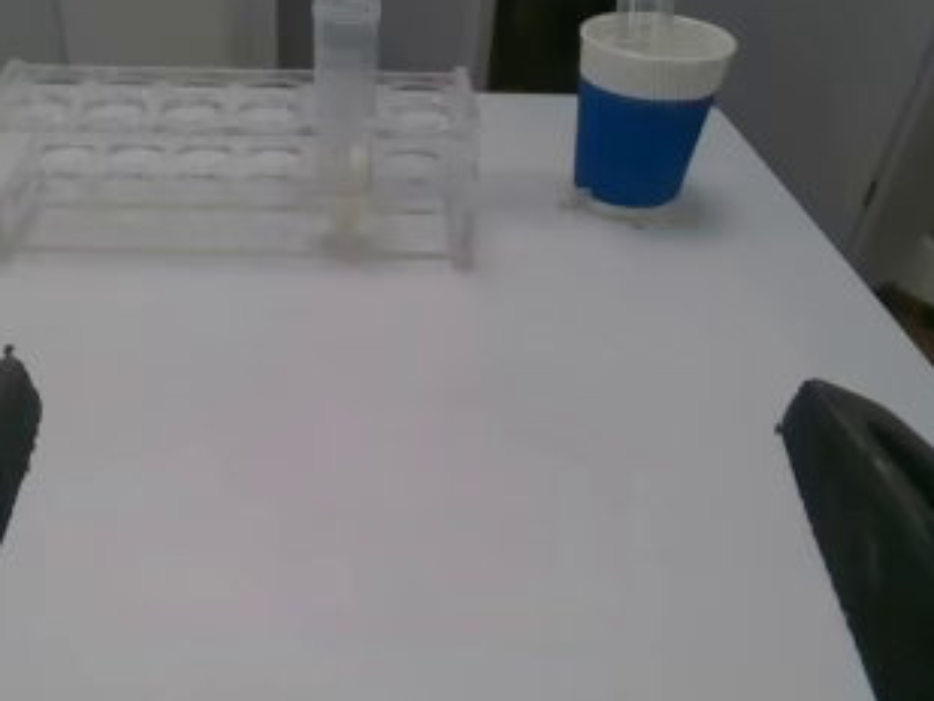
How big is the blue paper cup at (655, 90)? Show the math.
Physical size ≈ 9.6 cm
Opposite edges: (650, 208), (659, 24)
Apparent size = √((659 - 650)² + (208 - 24)²) = 184 px
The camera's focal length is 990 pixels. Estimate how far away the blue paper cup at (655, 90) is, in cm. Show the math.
Depth = focal length × physical size / apparent size = 990 × 9.6 / 184 = 51.7 cm
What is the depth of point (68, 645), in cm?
30.8
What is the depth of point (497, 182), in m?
0.568
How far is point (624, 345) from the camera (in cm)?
44.0
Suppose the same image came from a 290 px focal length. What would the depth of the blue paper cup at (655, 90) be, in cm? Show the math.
Depth = focal length × physical size / apparent size = 290 × 9.6 / 184 = 15.1 cm
